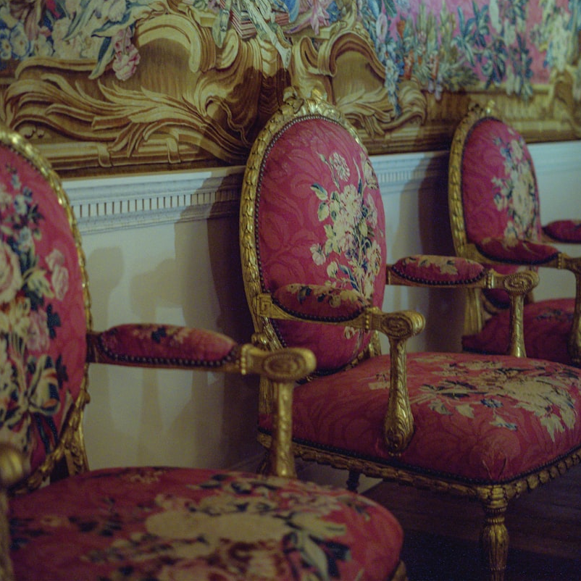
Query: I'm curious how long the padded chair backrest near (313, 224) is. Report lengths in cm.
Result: 59 centimeters or so.
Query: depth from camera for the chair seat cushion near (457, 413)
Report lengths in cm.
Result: It's about 271 centimeters away.
